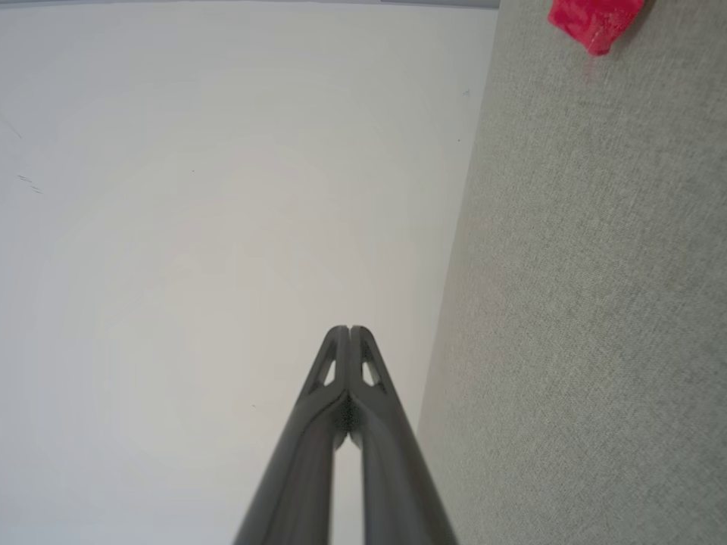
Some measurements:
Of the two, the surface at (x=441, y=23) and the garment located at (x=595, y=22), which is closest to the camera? the garment located at (x=595, y=22)
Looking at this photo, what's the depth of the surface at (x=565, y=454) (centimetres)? 21 cm
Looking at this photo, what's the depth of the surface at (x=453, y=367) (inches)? 15 in
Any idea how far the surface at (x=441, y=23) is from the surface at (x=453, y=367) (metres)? 0.44 m
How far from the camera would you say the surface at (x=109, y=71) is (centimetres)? 45 cm
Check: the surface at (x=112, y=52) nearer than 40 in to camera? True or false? true
